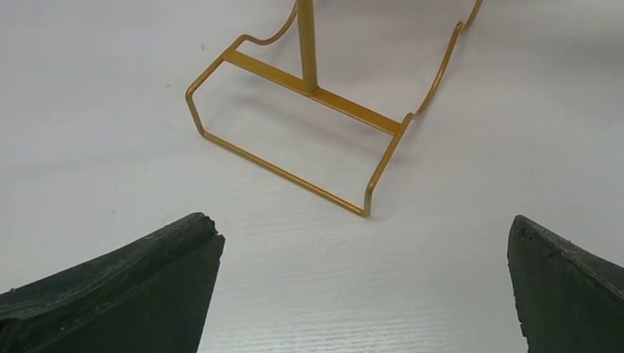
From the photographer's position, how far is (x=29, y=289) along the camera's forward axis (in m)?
0.10

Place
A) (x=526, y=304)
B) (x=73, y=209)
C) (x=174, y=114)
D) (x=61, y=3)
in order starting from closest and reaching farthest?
(x=526, y=304)
(x=73, y=209)
(x=174, y=114)
(x=61, y=3)

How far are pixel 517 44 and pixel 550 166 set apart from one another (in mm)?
131

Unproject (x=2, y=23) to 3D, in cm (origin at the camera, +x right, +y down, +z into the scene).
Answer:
(-28.3, -14.2, 48.5)

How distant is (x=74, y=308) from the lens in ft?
0.29

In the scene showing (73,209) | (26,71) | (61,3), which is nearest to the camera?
(73,209)

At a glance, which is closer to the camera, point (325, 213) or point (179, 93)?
point (325, 213)

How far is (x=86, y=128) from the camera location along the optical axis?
0.42 m

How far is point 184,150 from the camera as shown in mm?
402

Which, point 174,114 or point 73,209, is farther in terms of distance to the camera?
point 174,114

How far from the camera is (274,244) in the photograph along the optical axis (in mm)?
357

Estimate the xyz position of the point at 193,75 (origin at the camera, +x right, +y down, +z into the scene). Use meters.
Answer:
(-0.100, -0.087, 0.438)

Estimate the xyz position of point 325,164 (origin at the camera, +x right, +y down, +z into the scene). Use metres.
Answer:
(0.012, -0.009, 0.385)

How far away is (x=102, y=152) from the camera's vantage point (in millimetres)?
407

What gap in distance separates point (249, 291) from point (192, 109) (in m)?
0.14

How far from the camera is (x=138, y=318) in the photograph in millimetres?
107

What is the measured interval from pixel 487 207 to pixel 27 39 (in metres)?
0.43

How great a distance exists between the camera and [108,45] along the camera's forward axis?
1.518 feet

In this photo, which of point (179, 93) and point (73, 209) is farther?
point (179, 93)

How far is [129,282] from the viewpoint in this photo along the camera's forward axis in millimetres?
104

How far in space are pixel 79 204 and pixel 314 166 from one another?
0.18 m

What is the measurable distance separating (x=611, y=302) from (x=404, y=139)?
31.8cm

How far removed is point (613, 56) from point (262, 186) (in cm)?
33.6
